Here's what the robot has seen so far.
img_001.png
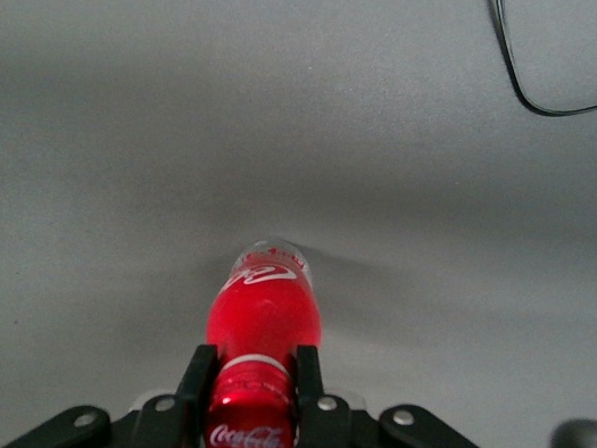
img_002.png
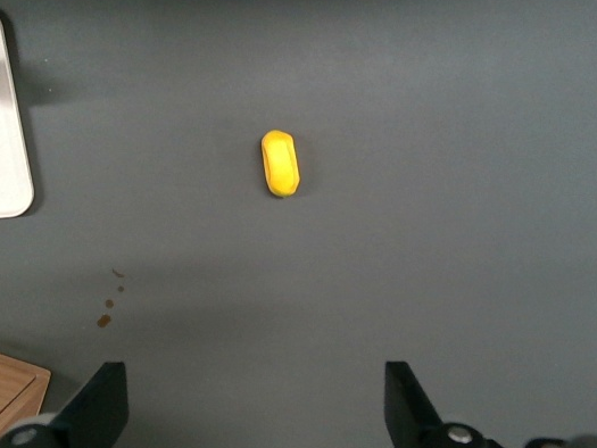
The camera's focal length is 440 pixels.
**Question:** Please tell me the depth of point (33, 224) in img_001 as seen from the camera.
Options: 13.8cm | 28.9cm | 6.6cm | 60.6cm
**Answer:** 28.9cm

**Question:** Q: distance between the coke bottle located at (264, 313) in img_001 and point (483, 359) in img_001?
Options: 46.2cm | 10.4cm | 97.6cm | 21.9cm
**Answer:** 21.9cm

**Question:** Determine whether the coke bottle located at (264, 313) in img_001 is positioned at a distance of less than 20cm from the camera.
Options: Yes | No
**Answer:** Yes

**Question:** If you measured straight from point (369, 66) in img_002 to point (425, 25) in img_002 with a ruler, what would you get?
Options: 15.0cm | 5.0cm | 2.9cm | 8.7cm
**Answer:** 8.7cm

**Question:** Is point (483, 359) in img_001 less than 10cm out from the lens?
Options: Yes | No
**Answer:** No

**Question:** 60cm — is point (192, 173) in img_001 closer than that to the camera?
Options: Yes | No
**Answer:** Yes

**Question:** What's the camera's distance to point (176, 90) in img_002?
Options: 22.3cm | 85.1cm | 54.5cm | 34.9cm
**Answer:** 54.5cm

